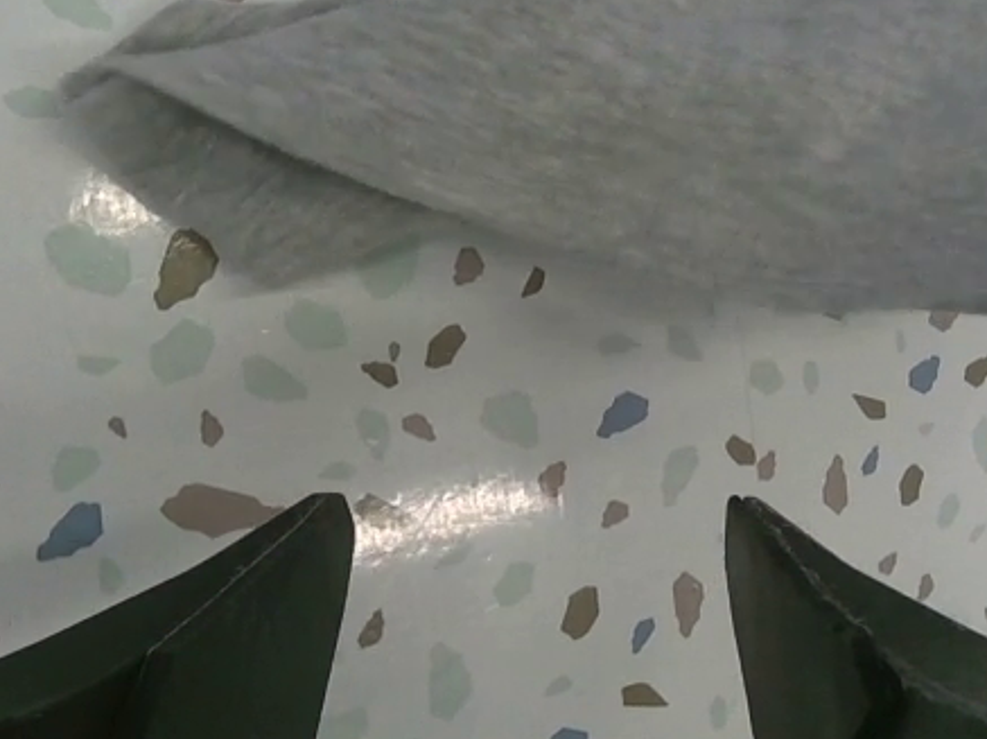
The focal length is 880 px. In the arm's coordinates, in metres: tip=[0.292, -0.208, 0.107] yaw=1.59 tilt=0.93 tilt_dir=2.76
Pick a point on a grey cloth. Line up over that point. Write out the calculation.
Grey cloth: pixel (721, 62)
Spot straight below the gripper: (380, 457)
Gap right in the image ≈ 0.062 m
Gap up in the image ≈ 0.096 m
Image right, in the arm's axes = (cos(yaw), sin(yaw)) = (cos(1.59), sin(1.59)) = (-0.019, 1.000)
Image up, in the arm's axes = (-sin(yaw), cos(yaw)) = (-1.000, -0.019)
Move = gap right * image right + gap up * image up = 0.062 * (-0.019, 1.000) + 0.096 * (-1.000, -0.019) = (-0.097, 0.060) m
New position = tip + move = (0.292, -0.208) + (-0.097, 0.060) = (0.195, -0.148) m
Distance to move = sqrt((-0.097)^2 + 0.060^2) = 0.114 m
Lined up before moving (within 0.02 m)? 0.114 >= 0.02, so no
